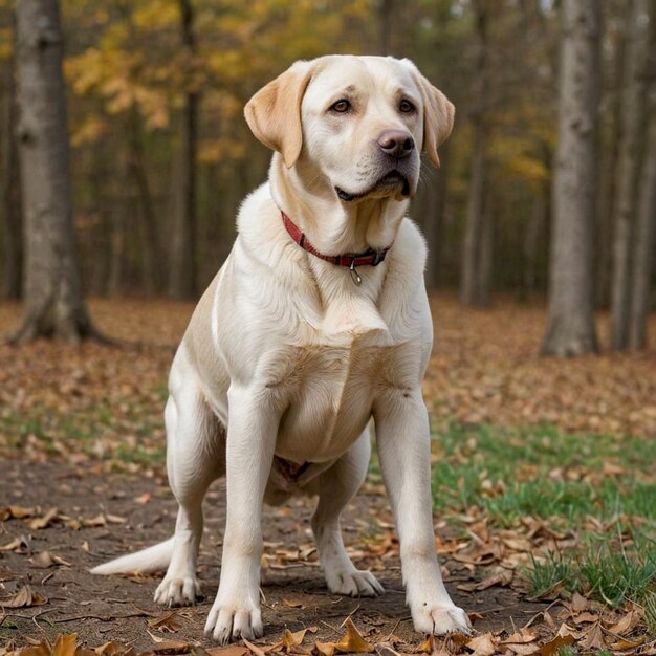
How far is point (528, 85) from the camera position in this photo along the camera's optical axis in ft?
66.8

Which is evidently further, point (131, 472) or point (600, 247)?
point (600, 247)

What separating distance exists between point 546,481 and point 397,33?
726 inches

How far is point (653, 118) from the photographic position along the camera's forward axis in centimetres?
1459

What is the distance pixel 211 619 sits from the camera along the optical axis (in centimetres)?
322

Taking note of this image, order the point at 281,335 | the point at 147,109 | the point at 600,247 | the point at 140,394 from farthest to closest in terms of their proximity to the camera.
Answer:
the point at 600,247 → the point at 147,109 → the point at 140,394 → the point at 281,335

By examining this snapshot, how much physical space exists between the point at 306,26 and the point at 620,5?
7503 mm

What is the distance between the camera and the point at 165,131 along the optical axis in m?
28.7

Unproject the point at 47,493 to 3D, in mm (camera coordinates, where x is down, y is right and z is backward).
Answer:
(1012, -1719, -5742)

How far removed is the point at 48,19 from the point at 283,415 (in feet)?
30.3

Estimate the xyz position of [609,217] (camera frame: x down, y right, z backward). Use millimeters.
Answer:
(-3215, 8181, -27234)

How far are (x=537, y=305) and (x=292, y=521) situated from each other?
948 inches

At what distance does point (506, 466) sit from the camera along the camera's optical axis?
21.4ft

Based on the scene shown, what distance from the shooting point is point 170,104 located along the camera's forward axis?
20.2 meters

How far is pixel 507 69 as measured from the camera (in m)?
20.7

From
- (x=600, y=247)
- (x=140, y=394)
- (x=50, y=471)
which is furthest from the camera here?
(x=600, y=247)

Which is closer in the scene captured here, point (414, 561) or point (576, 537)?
point (414, 561)

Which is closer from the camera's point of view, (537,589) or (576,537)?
(537,589)

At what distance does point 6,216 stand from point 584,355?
1371 centimetres

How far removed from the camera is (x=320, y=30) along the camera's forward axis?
68.5ft

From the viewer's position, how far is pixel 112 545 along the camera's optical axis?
4727 millimetres

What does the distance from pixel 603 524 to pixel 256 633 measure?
7.91ft

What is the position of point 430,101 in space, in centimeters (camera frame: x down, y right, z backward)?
(-86, 39, -354)
